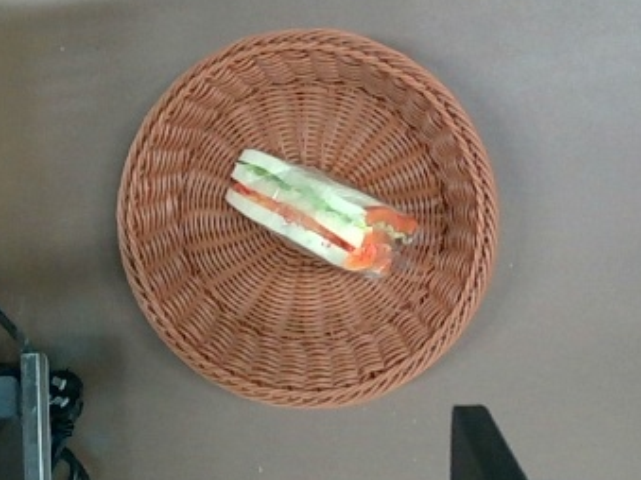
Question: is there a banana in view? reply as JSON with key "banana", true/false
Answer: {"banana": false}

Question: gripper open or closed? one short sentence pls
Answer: It looks open, with the parts at the lower left and lower right edges set wide apart.

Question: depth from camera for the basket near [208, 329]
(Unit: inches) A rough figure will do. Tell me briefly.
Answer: Depth: 24 inches.

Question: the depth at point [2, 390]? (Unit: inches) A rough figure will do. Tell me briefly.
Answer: 23 inches from the camera.

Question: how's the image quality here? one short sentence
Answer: The image is a bit soft and low-res, but the lighting is good enough to see the scene clearly.

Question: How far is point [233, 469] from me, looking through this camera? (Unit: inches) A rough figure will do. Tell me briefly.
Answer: 26 inches from the camera.

